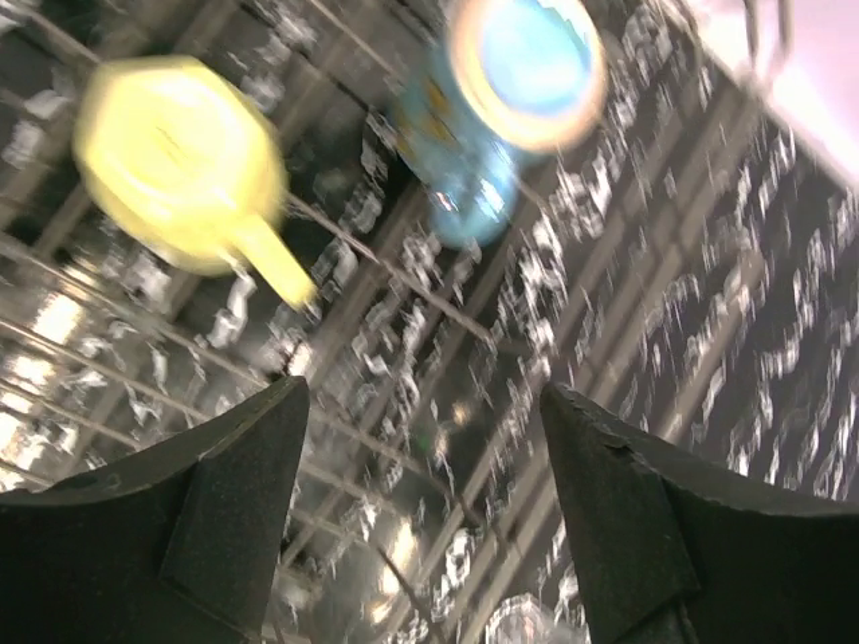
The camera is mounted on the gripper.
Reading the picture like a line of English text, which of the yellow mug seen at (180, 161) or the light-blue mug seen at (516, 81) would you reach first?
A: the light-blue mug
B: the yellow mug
B
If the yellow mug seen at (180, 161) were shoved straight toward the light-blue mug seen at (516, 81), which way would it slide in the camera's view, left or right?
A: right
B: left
A
